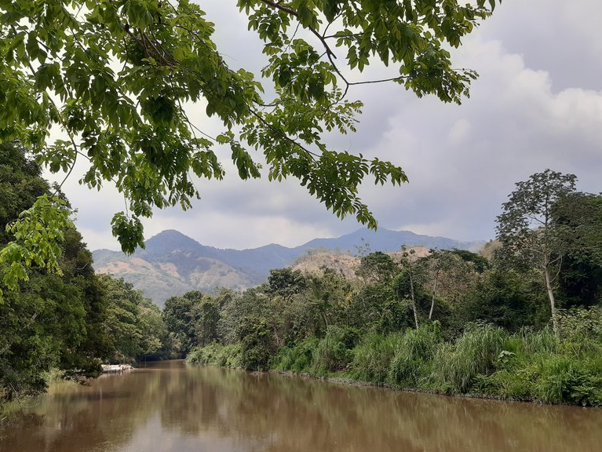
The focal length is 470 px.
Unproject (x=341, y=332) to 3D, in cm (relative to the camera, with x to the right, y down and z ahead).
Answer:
(184, 482, 2107)

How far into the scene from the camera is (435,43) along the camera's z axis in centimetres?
277

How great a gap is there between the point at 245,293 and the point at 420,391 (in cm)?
2076

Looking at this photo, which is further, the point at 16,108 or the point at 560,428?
the point at 560,428

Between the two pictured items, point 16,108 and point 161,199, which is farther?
point 161,199

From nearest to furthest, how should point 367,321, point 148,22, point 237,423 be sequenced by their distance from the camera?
point 148,22 → point 237,423 → point 367,321

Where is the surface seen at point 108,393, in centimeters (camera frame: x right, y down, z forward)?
(-769, 670, 1812)

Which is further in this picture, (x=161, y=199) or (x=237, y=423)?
(x=237, y=423)

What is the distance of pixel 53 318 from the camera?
10263mm

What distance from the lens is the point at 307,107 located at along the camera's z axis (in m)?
3.07

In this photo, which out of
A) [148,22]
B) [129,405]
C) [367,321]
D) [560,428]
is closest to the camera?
[148,22]

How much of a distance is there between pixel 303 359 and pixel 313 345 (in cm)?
107

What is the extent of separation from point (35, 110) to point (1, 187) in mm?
8043

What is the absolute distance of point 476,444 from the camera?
8371 mm

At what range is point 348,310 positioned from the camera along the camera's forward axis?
75.3ft

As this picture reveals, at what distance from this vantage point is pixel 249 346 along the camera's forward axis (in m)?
28.2

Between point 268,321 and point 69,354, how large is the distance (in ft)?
54.7

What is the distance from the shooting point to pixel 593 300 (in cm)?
1591

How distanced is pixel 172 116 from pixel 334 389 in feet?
54.5

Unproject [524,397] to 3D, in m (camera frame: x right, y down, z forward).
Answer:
(5.92, 4.56, 12.51)

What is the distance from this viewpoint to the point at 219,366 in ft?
117

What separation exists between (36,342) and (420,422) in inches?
329

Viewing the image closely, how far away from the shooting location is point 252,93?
267cm
